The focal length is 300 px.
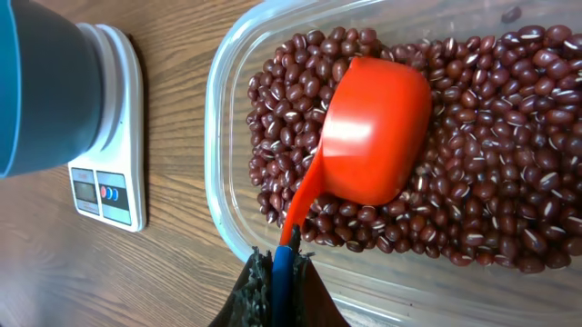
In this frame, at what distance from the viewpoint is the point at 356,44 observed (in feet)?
0.406

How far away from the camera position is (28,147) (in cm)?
23.3

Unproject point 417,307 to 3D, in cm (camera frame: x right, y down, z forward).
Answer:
(7.0, 7.9, 15.9)

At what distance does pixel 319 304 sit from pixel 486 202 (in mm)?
84

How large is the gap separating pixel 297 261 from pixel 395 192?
0.052 m

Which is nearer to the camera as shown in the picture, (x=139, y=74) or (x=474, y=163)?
(x=474, y=163)

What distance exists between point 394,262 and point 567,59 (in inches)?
4.67

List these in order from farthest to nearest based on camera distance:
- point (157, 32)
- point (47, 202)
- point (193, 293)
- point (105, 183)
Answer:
1. point (47, 202)
2. point (105, 183)
3. point (157, 32)
4. point (193, 293)

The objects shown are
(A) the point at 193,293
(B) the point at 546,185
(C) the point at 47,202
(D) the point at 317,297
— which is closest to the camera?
(D) the point at 317,297

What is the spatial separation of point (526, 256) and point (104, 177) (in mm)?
360

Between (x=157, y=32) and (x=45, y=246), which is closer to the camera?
(x=157, y=32)

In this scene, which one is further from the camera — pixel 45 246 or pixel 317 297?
pixel 45 246

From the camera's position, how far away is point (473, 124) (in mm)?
111

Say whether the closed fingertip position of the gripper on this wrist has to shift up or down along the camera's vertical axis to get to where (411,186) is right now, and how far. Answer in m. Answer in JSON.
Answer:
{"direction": "up", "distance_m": 0.025}

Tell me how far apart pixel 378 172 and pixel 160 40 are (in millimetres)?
275

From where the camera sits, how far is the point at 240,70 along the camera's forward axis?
138 millimetres

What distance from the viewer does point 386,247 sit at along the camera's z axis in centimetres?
12.2

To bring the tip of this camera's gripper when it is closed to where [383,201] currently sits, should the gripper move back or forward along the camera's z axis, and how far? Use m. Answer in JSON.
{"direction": "forward", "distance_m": 0.021}

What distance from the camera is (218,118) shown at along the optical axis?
0.140 m

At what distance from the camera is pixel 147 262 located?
0.315 meters

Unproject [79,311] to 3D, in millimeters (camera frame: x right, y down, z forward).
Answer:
(-303, 216, 424)

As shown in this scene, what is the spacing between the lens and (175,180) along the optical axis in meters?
0.282

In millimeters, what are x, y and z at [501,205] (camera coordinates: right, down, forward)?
(77, 16, 107)

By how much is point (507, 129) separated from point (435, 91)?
2.9 cm

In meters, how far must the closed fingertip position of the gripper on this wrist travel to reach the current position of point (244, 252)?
0.042

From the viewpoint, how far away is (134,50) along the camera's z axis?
0.299 meters

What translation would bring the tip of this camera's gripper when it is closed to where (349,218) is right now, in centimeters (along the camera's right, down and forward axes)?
(2.7, -1.0, 3.5)
